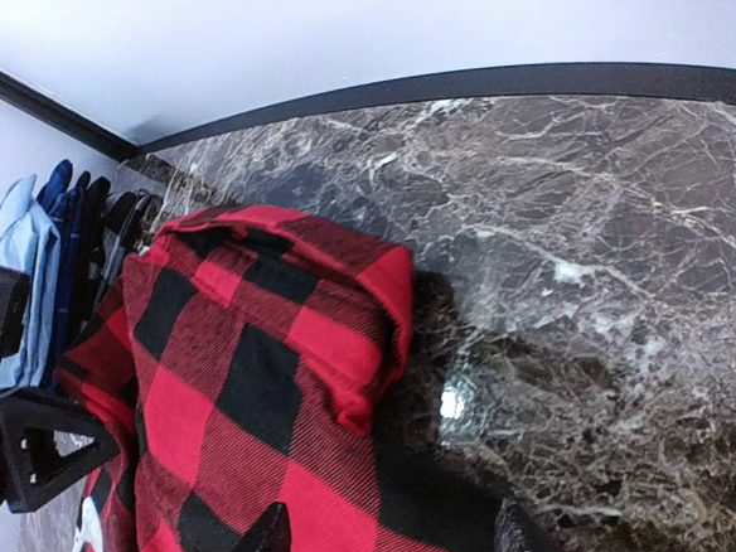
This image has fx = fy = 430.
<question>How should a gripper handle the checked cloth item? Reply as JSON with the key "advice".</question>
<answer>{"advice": "Pinch a fold of the fabric gently but firmly, lift it slowly so it doesn't slip, and keep it from snagging on anything nearby."}</answer>
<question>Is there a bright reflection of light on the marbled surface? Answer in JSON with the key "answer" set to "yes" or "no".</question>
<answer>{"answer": "yes"}</answer>
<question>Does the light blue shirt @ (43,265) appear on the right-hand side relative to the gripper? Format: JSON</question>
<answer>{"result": false}</answer>
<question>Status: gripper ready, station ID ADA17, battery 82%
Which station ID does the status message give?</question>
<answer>ADA17</answer>
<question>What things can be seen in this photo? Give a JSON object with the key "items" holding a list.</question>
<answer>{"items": ["red and black checked garment", "light blue garment", "dark blue and black garments", "dark marbled surface", "white wall", "black trim along the wall", "black gripper parts"]}</answer>
